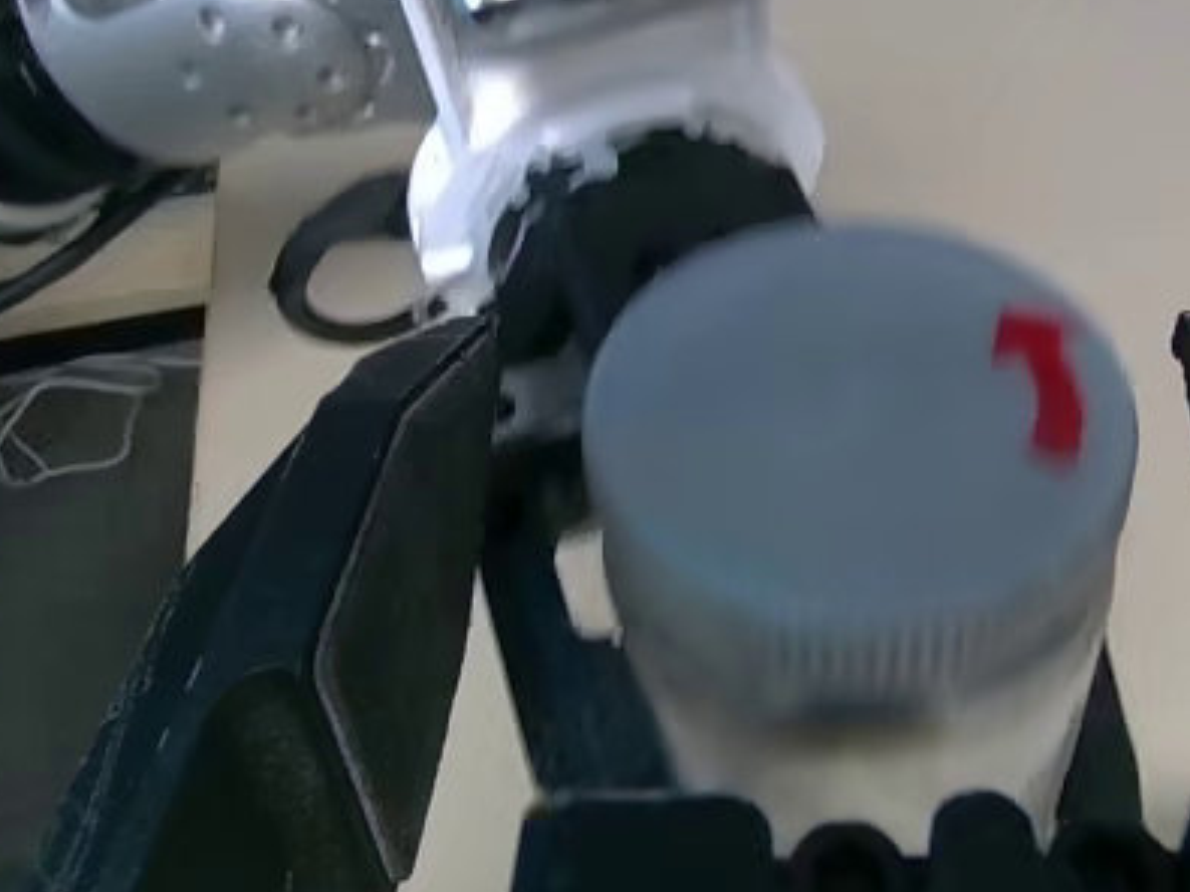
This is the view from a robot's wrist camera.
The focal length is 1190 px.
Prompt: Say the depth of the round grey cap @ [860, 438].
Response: 10.6 cm

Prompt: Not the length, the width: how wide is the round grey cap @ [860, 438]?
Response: 4.8 cm

